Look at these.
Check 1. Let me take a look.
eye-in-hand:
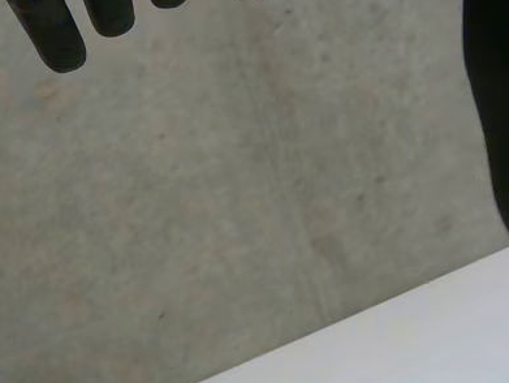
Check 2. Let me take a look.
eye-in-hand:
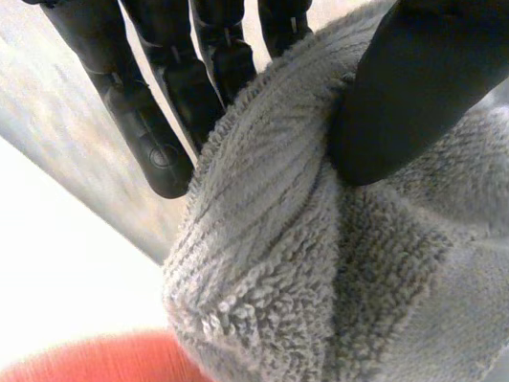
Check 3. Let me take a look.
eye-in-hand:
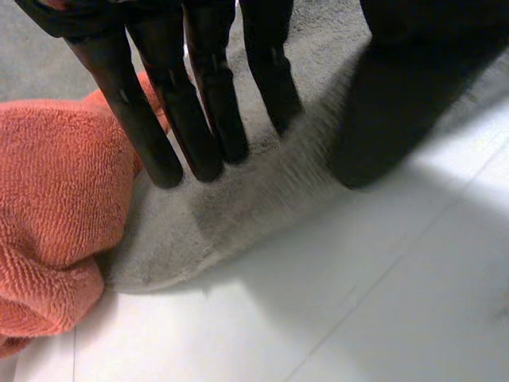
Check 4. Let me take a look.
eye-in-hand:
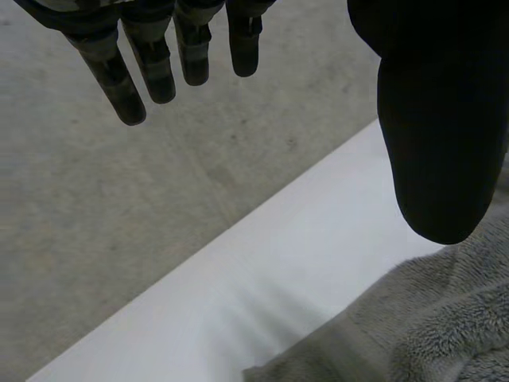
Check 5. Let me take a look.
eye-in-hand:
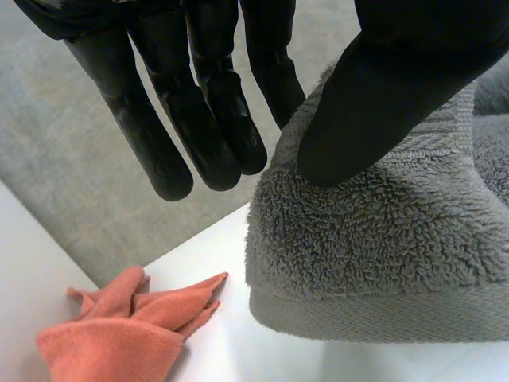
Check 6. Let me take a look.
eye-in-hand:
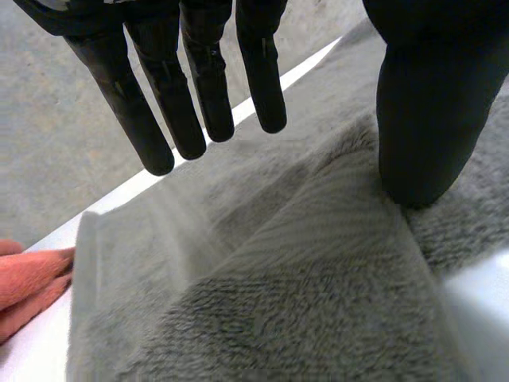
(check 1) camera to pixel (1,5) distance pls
around 60.0 cm

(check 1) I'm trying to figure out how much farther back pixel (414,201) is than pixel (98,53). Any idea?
around 11.0 cm

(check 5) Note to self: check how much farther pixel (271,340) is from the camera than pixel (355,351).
around 5.9 cm

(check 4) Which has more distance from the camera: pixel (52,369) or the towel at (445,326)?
pixel (52,369)

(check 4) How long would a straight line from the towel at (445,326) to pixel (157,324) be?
around 35.9 cm

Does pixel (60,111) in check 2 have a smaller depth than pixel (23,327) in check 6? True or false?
false

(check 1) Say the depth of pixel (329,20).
around 69.8 cm

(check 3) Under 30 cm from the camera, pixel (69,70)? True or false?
false

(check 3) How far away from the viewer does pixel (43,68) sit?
around 47.6 cm

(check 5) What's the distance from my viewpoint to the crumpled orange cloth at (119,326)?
around 33.0 cm

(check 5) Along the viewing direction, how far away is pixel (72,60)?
around 58.6 cm

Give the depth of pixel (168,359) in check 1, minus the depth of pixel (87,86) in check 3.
15.2 cm

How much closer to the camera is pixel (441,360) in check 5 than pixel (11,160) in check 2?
27.0 cm

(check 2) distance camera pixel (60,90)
around 52.8 cm

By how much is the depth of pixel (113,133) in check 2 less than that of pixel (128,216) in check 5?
15.7 cm

